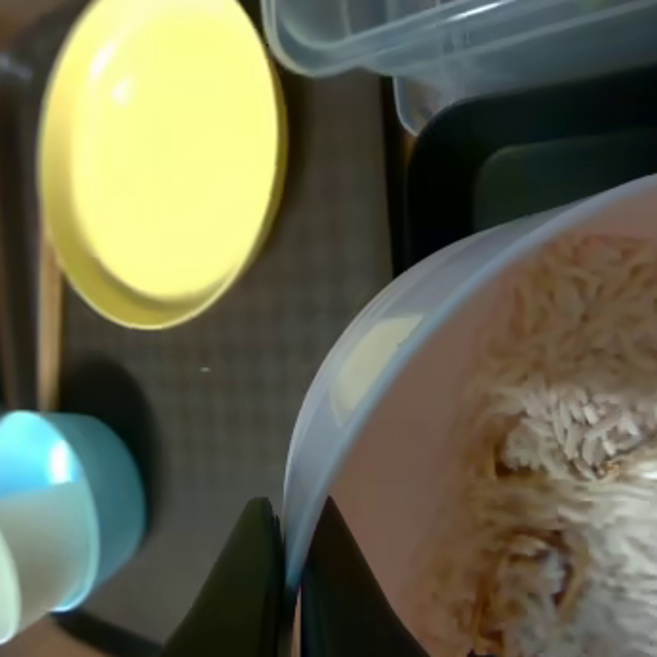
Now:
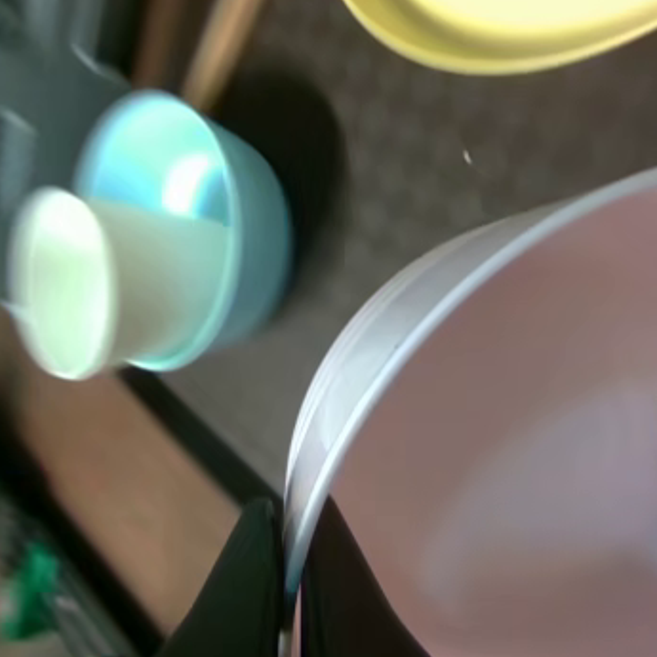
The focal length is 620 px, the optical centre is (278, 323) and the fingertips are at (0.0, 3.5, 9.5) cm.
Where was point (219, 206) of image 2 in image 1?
[74, 468]
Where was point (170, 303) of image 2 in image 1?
[62, 553]
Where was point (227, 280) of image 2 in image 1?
[92, 519]
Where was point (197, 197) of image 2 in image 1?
[68, 467]
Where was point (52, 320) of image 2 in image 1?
out of view
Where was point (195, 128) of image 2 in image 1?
[39, 425]
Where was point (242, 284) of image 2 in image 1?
[106, 517]
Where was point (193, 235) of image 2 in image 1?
[63, 496]
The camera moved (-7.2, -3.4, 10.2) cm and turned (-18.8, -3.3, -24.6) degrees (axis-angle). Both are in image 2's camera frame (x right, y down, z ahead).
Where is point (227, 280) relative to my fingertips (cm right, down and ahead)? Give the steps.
Same point in image 1: (92, 519)
Lens distortion: small
Corrected for the turn = (92, 519) rotated by (18.8, 3.3, 24.6) degrees = (115, 231)
Shift in x = 115 - 227 = -112 px
Pixels from centre = 115 - 278 = -163 px
Depth = (focal length * move right - pixels from centre * move ahead) / shift = (620 * (-7.2) - (-163) * 10.2) / (-112) = (-4464 - (-1662.6)) / (-112) = -2801.4 / (-112) = 25.0 cm
Right of the camera = (x - centre x) * depth / focal length = (227 - 278) * 25.0 / 620 = -2.1 cm
Down from the camera = (y - centre y) * depth / focal length = (280 - 323) * 25.0 / 620 = -1.7 cm
From the fingertips = (right, down, depth) - fingertips = (-2.1, -1.7, 25.0) - (0.0, 3.5, 9.5) = (-2.1, -5.2, 15.5) cm
Is that point where the fingertips would close? no
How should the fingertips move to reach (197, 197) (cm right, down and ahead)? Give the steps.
Same point in image 1: (68, 467)
Lens distortion: small
Corrected for the turn = (68, 467) rotated by (18.8, 3.3, 24.6) degrees = (109, 175)
Shift in x = 109 - 197 = -88 px
Pixels from centre = 109 - 278 = -169 px
Depth = (focal length * move right - pixels from centre * move ahead) / shift = (620 * (-7.2) - (-169) * 10.2) / (-88) = (-4464 - (-1723.8)) / (-88) = -2740.2 / (-88) = 31.1 cm
Right of the camera = (x - centre x) * depth / focal length = (197 - 278) * 31.1 / 620 = -4.1 cm
Down from the camera = (y - centre y) * depth / focal length = (197 - 323) * 31.1 / 620 = -6.3 cm
From the fingertips = (right, down, depth) - fingertips = (-4.1, -6.3, 31.1) - (0.0, 3.5, 9.5) = (-4.1, -9.8, 21.6) cm
Is that point where the fingertips would close? no
